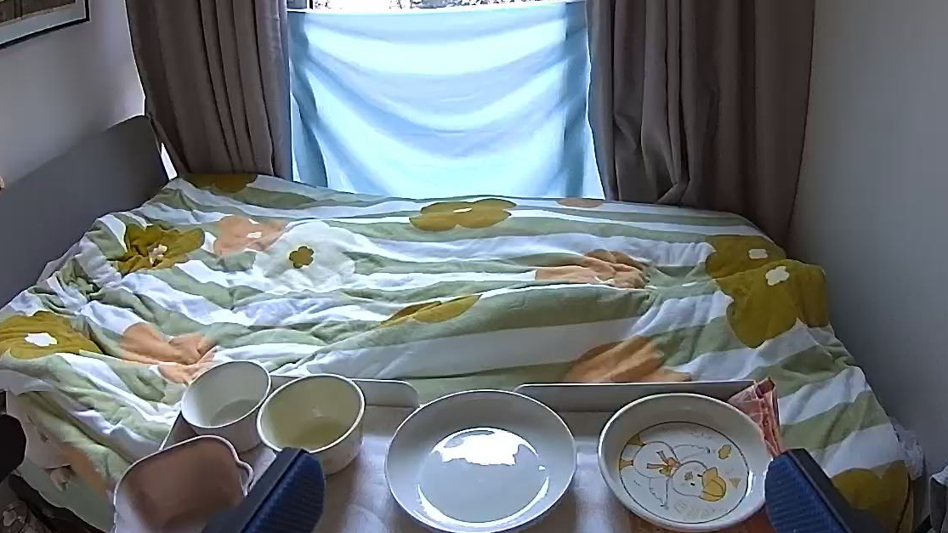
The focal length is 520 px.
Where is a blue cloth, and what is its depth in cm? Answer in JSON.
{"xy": [473, 99], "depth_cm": 154.7}
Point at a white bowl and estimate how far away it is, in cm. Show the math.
Position in the image: (478, 463)
Opposite edges: (385, 464), (575, 464)
Apparent size = 575 - 385 = 190 px
Actual size ≈ 18.3 cm
Depth = focal length · actual size / apparent size = 520 · 18.3 / 190 = 50.1 cm
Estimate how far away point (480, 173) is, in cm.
165.3
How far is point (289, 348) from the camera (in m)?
0.925
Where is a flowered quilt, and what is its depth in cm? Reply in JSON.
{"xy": [199, 249], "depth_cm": 115.4}
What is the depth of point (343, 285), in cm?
109.5
